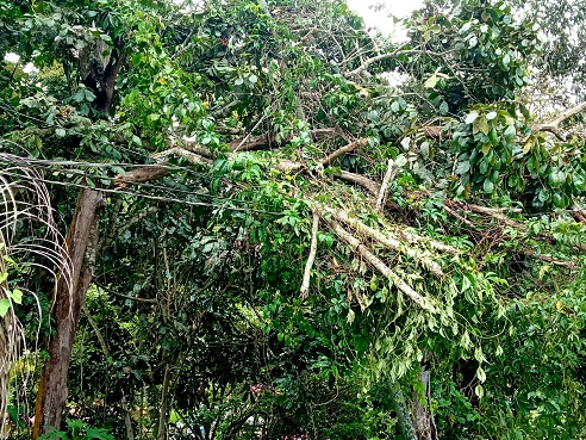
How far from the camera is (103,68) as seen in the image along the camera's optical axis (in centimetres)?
614

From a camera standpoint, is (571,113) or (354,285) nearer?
(354,285)

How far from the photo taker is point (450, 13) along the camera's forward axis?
6.53 m

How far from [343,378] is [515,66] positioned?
3436mm

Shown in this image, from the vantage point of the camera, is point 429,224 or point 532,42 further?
point 532,42

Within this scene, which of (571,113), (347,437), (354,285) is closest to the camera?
(354,285)

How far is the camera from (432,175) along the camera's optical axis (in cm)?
568

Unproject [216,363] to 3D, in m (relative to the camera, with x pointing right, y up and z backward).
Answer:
(-0.88, -1.63, -7.66)

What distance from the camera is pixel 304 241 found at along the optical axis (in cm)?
473

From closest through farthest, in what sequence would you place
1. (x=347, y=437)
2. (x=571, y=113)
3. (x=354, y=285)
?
(x=354, y=285)
(x=571, y=113)
(x=347, y=437)

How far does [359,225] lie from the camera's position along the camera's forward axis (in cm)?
466

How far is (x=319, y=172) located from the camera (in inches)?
200

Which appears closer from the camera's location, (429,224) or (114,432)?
(429,224)

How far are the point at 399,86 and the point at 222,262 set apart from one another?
2.47 metres

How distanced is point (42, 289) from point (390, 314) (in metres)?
3.85

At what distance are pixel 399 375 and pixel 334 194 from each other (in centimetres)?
142

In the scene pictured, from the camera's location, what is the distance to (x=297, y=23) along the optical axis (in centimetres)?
659

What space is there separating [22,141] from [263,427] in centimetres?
424

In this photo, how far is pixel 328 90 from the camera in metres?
6.17

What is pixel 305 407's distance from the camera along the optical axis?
7.23 m

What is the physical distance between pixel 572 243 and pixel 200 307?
3819 mm

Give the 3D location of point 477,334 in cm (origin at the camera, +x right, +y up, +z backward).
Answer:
(126, -78, -456)

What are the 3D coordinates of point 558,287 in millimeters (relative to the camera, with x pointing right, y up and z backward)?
(2060, -528, -5156)
